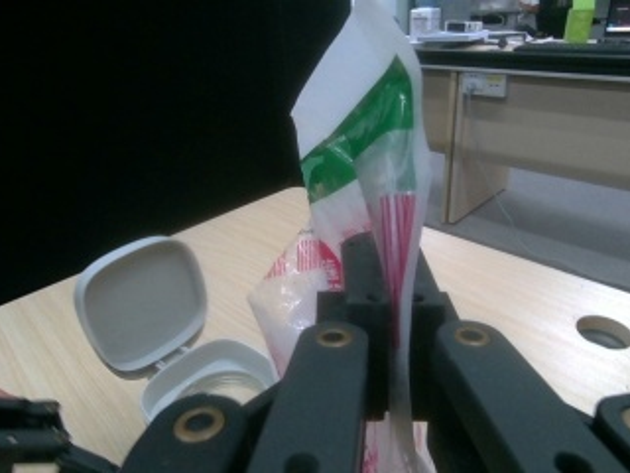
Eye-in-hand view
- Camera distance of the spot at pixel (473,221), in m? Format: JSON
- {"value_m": 1.908}
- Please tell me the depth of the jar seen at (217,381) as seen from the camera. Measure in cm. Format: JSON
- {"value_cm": 29.0}
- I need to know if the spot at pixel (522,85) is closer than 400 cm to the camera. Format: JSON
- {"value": true}
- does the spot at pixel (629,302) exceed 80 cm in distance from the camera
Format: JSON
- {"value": false}
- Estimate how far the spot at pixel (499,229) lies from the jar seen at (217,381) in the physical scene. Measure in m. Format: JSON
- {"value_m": 1.775}
